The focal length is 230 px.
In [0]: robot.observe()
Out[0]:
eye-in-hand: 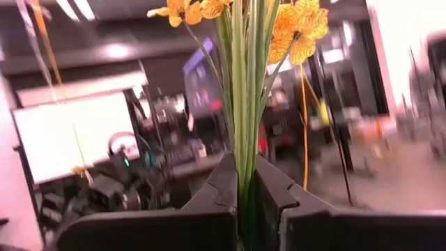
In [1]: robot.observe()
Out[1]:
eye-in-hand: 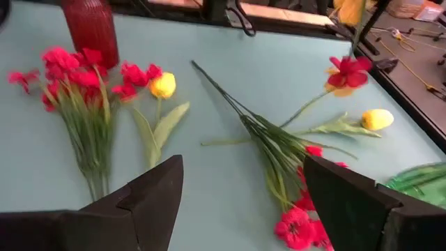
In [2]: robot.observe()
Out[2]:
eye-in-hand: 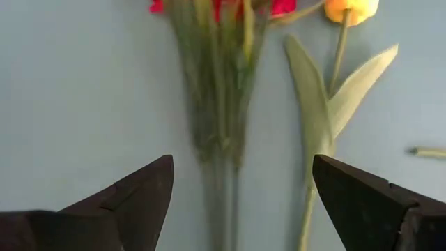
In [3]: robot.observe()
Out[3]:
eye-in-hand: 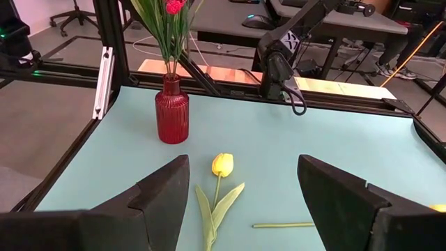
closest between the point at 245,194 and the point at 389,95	The point at 245,194
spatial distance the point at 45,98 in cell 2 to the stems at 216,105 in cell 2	0.4 ft
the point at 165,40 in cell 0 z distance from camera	10.7 ft
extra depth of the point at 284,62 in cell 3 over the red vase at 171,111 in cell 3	0.4 ft
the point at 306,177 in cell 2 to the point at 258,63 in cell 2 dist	0.3 ft
